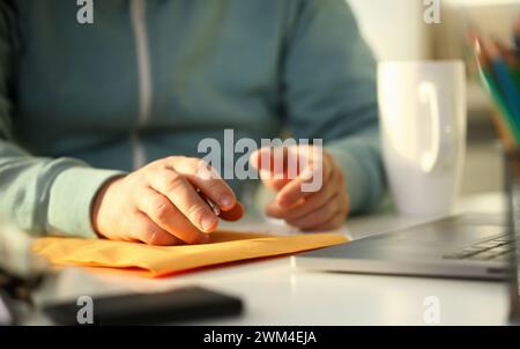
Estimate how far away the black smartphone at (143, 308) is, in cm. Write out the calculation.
Edge pixels: (47, 316), (241, 299)
Actual span parallel to the image plane ~ 11.6 cm
Span in pixels = sqrt((241 - 47)**2 + (316 - 299)**2) = 195 px
Focal length ~ 1320 px
Distance from the camera = focal length * actual span / span in pixels = 1320 * 11.6 / 195 = 78.5 cm
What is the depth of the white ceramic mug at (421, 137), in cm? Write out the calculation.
Edge pixels: (421, 61), (421, 215)
Actual span parallel to the image plane ~ 14.9 cm
Span in pixels = 215 - 61 = 154 px
Distance from the camera = focal length * actual span / span in pixels = 1320 * 14.9 / 154 = 127.7 cm
